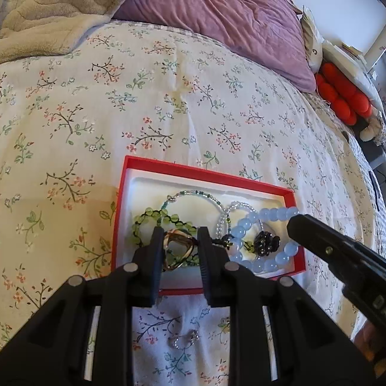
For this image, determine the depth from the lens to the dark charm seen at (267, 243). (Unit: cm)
15.7
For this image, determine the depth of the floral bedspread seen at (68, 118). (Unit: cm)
16.5
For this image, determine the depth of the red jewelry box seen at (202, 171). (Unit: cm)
14.7
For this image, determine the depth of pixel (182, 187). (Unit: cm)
14.9
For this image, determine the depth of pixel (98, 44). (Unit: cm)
20.6
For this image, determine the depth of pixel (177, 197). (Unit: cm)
14.5
